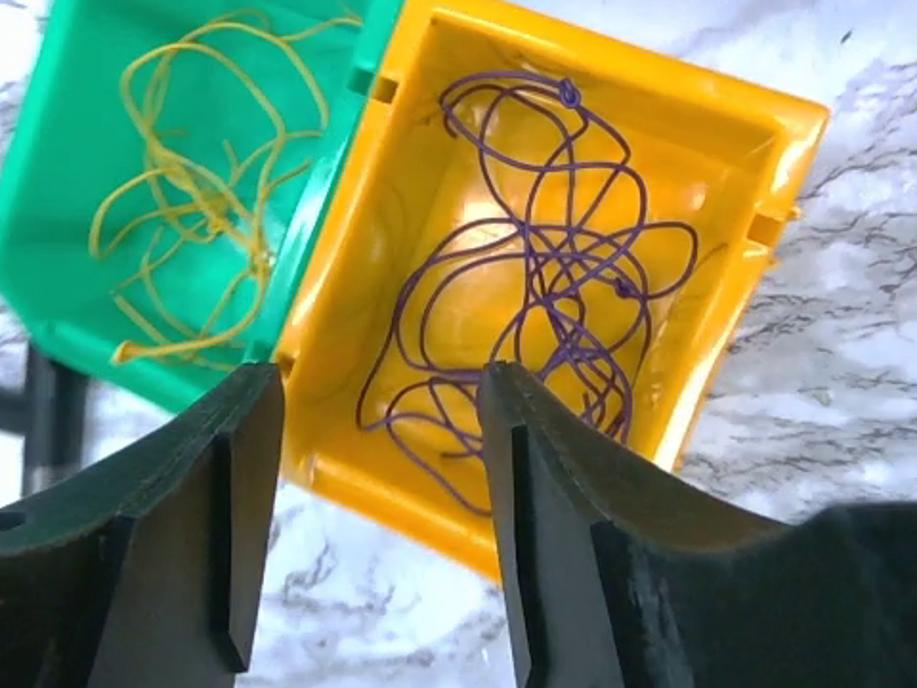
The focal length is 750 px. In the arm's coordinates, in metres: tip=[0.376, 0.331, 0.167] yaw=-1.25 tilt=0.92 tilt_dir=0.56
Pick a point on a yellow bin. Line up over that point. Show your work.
Yellow bin: pixel (723, 146)
Spot straight below the gripper: (508, 339)
Gap right in the picture: about 0.075 m
Gap up in the picture: about 0.063 m
Picture right, in the arm's axes = (cos(yaw), sin(yaw)) = (cos(-1.25), sin(-1.25)) = (0.315, -0.949)
Picture up, in the arm's axes = (-sin(yaw), cos(yaw)) = (0.949, 0.315)
Move = gap right * picture right + gap up * picture up = 0.075 * (0.315, -0.949) + 0.063 * (0.949, 0.315) = (0.083, -0.051) m
Target = tip + move = (0.376, 0.331) + (0.083, -0.051) = (0.459, 0.280) m
Length of the move = sqrt(0.083^2 + (-0.051)^2) = 0.097 m
Lined up already (within 0.02 m)? 0.097 >= 0.02, so no
